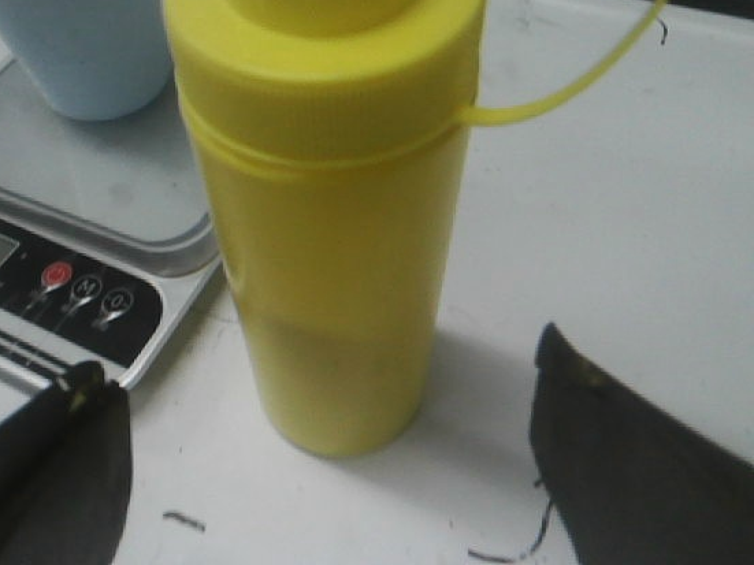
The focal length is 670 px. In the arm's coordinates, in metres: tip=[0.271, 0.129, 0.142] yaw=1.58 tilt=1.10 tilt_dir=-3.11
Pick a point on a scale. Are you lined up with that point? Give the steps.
Scale: at (47, 244)
Going straight down, the gripper lands: below the image
Error right in the image ≈ -0.117 m
Error up in the image ≈ 0.122 m
Image right, in the arm's axes = (cos(yaw), sin(yaw)) = (cos(1.58), sin(1.58)) = (-0.009, 1.000)
Image up, in the arm's axes = (-sin(yaw), cos(yaw)) = (-1.000, -0.009)
Move = error right * image right + error up * image up = -0.117 * (-0.009, 1.000) + 0.122 * (-1.000, -0.009) = (-0.121, -0.118) m
Goal = tip + move = (0.271, 0.129) + (-0.121, -0.118) = (0.150, 0.011) m
Length of the move = sqrt((-0.121)^2 + (-0.118)^2) = 0.169 m
Lined up (within 0.02 m)? 0.169 >= 0.02, so no
